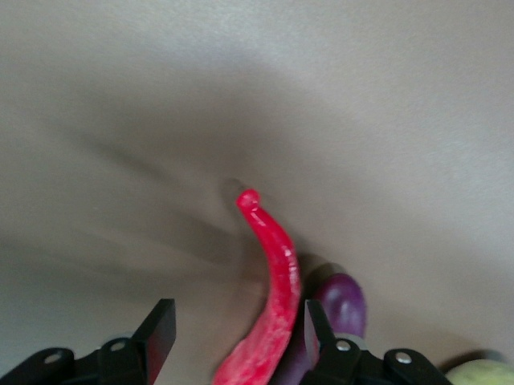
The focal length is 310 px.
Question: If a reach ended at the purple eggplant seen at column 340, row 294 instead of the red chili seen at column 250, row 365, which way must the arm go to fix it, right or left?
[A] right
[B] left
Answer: [B] left

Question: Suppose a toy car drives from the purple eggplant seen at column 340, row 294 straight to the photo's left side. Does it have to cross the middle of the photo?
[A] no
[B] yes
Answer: [B] yes

